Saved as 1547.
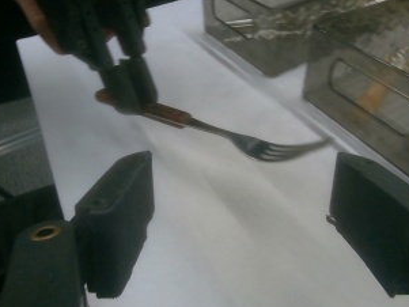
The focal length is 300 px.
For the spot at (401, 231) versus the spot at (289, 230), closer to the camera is the spot at (401, 231).
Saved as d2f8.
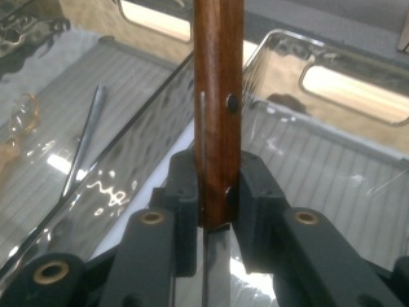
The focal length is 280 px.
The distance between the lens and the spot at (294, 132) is 258 millimetres.
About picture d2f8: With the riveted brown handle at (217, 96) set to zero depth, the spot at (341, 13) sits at 1452 millimetres.
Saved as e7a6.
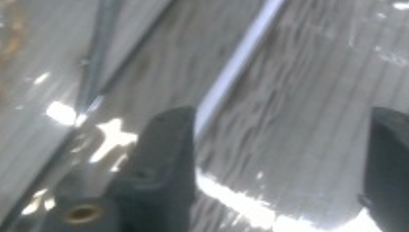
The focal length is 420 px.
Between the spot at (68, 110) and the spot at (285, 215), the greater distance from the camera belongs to the spot at (68, 110).
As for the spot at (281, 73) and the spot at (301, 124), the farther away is the spot at (301, 124).
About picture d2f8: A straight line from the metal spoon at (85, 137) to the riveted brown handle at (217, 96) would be 193 millimetres long.
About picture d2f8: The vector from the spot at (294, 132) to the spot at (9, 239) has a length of 245 millimetres.
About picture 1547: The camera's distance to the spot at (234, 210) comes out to 222 millimetres.
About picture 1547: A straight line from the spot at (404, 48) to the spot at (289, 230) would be 296 millimetres long.
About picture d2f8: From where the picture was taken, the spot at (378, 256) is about 205 millimetres away.
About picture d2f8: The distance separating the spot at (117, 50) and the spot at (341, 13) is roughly 1609 millimetres.
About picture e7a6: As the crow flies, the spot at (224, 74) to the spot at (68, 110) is 87 millimetres.
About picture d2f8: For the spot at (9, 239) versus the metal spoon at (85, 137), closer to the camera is the spot at (9, 239).
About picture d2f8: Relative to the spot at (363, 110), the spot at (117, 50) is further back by 73 millimetres.
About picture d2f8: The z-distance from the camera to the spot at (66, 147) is 239 millimetres.
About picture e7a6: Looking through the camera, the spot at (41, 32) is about 267 millimetres away.
